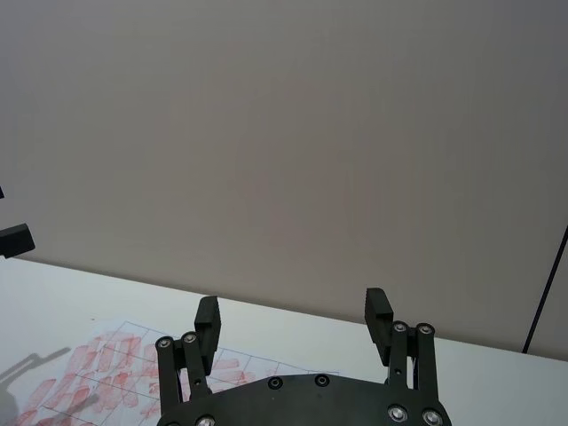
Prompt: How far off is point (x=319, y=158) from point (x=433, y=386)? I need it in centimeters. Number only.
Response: 27.5

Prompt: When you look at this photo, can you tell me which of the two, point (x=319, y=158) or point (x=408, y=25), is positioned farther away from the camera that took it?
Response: point (x=319, y=158)

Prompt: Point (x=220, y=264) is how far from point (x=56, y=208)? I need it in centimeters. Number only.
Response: 27.0

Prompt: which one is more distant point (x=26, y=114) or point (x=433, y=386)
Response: point (x=26, y=114)

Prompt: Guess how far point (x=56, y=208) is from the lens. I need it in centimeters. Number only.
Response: 51.3

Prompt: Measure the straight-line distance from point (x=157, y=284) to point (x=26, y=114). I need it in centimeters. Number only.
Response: 28.7

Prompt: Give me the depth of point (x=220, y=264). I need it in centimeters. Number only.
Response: 45.9

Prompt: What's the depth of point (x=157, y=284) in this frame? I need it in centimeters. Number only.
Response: 50.7

